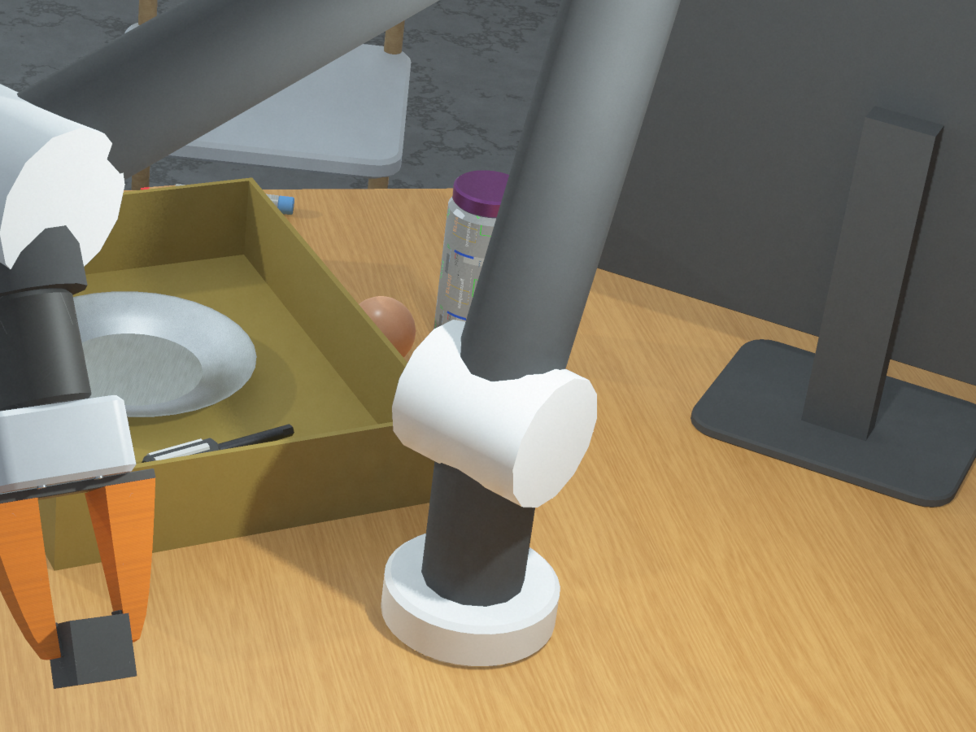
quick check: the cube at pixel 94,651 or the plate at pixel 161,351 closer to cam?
The cube sits closer.

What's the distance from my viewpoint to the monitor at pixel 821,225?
Somewhere near 6.1 ft.

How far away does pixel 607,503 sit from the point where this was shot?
The camera is 5.9 ft from pixel 607,503.

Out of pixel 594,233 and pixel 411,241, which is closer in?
That's pixel 594,233.

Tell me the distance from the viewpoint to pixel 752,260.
About 6.3 ft from the camera.

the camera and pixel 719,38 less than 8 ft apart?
yep

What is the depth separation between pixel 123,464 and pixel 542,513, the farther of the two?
1.5 ft more distance.

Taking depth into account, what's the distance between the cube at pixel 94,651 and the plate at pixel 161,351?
2.1 ft or so.

